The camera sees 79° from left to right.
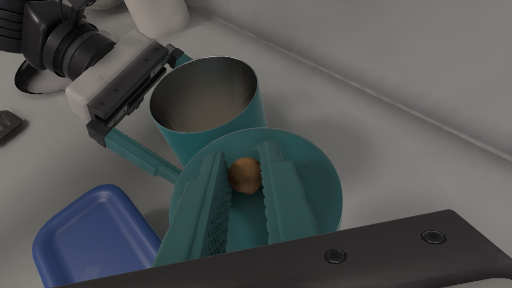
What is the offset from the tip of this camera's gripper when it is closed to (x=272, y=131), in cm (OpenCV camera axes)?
(1.8, -2.1, 3.2)

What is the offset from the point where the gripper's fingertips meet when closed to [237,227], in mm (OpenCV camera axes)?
(-4, 34, -11)

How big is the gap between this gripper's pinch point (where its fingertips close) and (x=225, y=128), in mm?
85

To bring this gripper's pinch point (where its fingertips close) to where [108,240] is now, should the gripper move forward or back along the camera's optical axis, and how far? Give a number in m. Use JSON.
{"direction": "forward", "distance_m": 0.106}

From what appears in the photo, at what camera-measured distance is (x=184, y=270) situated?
0.235ft

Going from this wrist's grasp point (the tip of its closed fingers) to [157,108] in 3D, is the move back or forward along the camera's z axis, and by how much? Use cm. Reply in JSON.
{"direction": "forward", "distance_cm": 12.6}

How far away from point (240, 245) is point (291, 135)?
0.082 meters

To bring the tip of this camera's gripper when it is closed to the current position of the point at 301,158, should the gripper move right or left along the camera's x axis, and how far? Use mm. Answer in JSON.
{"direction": "right", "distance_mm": 36}

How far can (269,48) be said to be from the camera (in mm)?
544

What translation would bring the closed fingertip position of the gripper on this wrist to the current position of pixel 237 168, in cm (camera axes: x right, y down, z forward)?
(-0.4, 0.1, -1.0)

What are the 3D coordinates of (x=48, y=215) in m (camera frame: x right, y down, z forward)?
(-0.268, 0.092, 0.400)

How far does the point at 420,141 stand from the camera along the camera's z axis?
1.235 ft

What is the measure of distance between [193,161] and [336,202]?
0.321ft

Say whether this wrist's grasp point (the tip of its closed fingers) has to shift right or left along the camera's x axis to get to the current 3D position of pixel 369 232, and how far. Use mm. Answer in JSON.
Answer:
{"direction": "right", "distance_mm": 32}

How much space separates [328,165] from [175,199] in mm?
99

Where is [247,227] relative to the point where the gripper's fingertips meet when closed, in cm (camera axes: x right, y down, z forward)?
(0.2, 3.4, -1.2)

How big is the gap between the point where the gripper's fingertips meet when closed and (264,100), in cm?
29.1

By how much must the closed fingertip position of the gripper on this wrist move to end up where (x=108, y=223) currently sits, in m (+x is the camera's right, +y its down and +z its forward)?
(-0.138, 0.065, 0.118)

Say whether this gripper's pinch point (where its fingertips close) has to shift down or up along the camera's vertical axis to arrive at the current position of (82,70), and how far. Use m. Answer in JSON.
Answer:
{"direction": "up", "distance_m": 0.089}

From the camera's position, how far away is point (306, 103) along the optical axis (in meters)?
0.447
